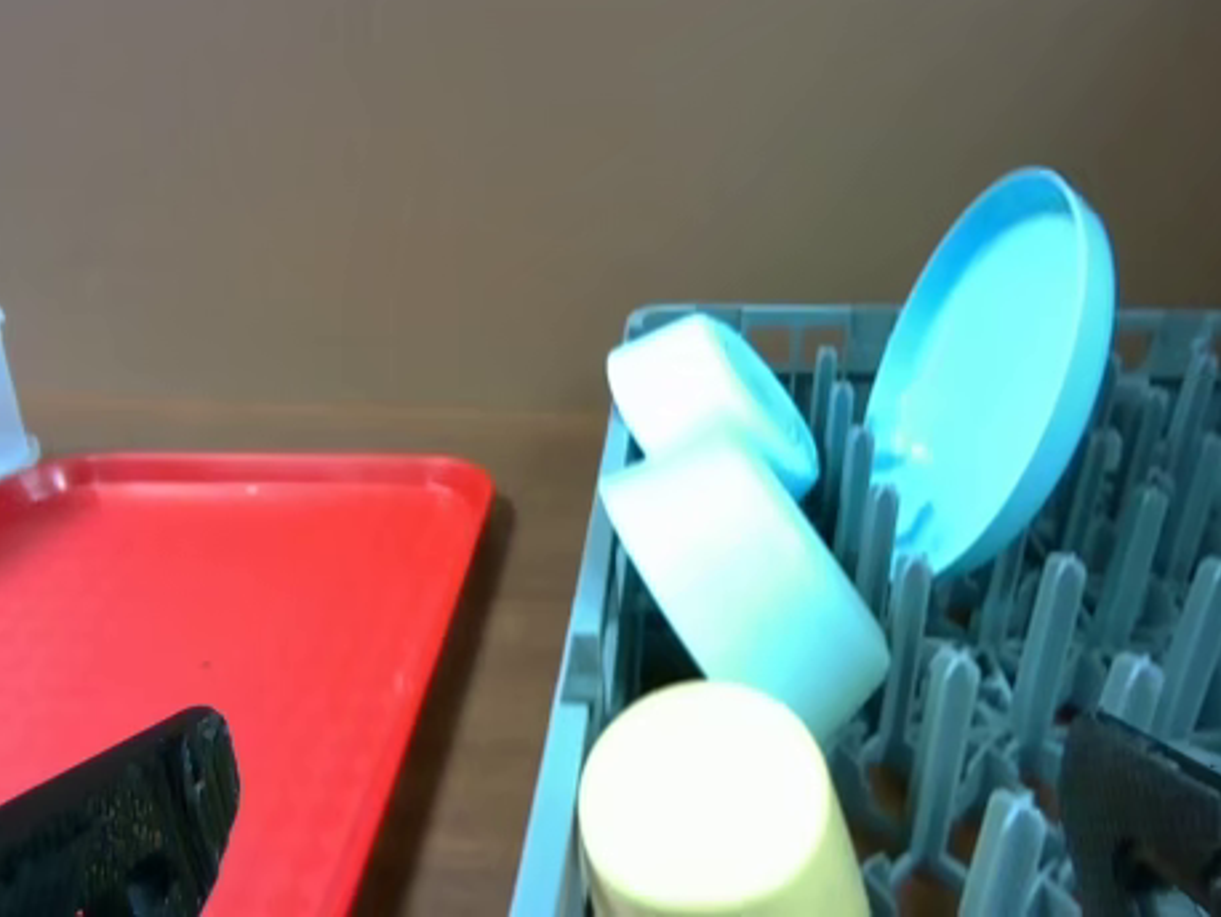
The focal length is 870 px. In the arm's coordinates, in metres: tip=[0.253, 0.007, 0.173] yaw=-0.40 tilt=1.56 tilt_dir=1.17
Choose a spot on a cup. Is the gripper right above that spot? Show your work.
Cup: at (710, 798)
Going straight down, the gripper lands: below the image
Gap right in the image ≈ 0.015 m
Gap up in the image ≈ 0.066 m
Image right, in the arm's axes = (cos(yaw), sin(yaw)) = (cos(-0.40), sin(-0.40)) = (0.921, -0.389)
Image up, in the arm's axes = (-sin(yaw), cos(yaw)) = (0.389, 0.921)
Move = gap right × image right + gap up × image up = 0.015 × (0.921, -0.389) + 0.066 × (0.389, 0.921) = (0.039, 0.055) m
Target = tip + move = (0.253, 0.007) + (0.039, 0.055) = (0.292, 0.062) m
Length of the move = √(0.039² + 0.055²) = 0.067 m
Lined up (within 0.02 m)? 0.067 ≥ 0.02, so no
